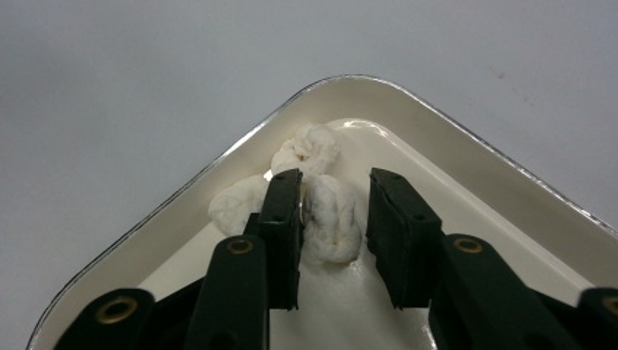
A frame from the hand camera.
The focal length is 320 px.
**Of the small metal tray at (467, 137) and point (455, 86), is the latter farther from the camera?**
yep

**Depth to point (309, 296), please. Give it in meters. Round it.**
0.10 m

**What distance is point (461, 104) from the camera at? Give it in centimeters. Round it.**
13 cm

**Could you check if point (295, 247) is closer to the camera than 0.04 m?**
nope

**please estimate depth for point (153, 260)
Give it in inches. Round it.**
4 in

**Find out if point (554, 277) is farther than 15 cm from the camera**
nope

